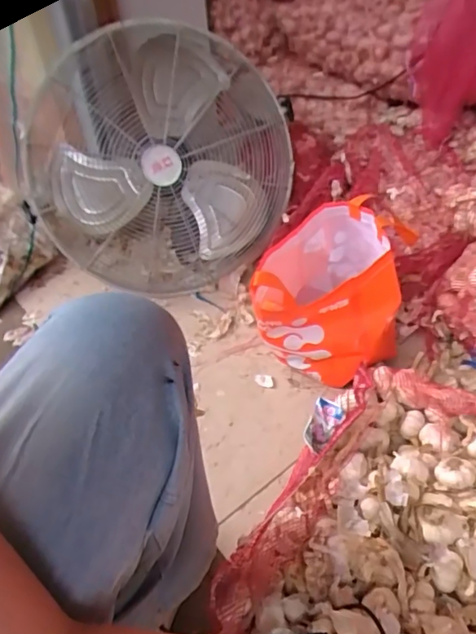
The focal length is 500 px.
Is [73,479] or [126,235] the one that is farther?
[126,235]

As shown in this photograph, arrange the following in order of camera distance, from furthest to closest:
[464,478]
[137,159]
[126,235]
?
[126,235]
[137,159]
[464,478]

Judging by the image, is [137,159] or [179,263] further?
[179,263]

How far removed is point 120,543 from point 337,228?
0.694 meters

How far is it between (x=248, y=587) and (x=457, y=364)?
21.50 inches

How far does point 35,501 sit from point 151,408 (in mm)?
96

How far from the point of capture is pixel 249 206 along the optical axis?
1092 millimetres

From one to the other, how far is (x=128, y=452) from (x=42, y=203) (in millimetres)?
927

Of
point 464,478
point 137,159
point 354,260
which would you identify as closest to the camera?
point 464,478

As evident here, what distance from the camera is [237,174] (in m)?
1.051

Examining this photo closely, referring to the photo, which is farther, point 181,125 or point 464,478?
point 181,125

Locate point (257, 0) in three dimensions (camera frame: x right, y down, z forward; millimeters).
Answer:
(49, -784, 1247)

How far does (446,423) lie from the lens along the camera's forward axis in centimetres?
71.7

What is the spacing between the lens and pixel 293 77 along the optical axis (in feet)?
4.199

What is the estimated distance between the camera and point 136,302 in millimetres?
398

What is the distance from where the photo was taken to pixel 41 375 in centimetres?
35.3

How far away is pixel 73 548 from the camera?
34.4 cm

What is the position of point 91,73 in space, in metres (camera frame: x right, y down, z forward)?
(-0.318, -0.528, 1.094)

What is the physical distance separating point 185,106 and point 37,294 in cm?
56.7

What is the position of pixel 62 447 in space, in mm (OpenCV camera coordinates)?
(-119, 89, 341)

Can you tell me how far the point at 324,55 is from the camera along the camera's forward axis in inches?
46.62

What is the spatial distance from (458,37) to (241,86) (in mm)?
438

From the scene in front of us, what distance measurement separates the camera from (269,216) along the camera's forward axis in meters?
1.087
